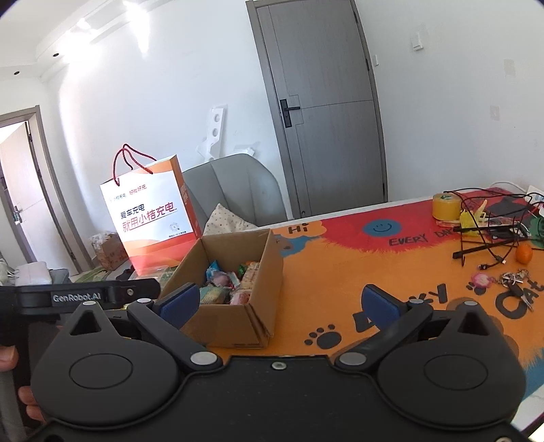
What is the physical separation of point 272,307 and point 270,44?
6.572ft

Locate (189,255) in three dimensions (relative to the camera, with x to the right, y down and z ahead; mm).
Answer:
(-168, 59, 452)

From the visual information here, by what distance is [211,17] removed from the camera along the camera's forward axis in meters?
1.521

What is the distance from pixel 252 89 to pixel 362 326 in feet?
6.361

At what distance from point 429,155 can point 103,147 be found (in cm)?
268.6

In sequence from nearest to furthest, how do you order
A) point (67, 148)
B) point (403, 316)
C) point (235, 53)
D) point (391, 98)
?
1. point (403, 316)
2. point (391, 98)
3. point (235, 53)
4. point (67, 148)

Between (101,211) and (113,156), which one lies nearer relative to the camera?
(113,156)

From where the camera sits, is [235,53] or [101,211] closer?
[235,53]

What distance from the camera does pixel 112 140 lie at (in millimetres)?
1932

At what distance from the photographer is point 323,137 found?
196.7 cm

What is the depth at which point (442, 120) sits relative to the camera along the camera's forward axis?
98.6cm

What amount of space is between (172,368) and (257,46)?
2.156 m

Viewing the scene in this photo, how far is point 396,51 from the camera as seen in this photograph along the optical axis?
1181mm

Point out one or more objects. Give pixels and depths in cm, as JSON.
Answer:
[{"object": "yellow tape roll", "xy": [445, 206], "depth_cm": 52.9}, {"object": "open cardboard box", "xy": [235, 323], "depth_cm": 31.8}]

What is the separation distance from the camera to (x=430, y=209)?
61.3cm

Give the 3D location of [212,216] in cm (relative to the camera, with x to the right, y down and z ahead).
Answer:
(-28.2, -3.2, 105.5)

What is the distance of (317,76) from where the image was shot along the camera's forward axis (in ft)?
5.761

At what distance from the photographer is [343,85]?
177.6 centimetres
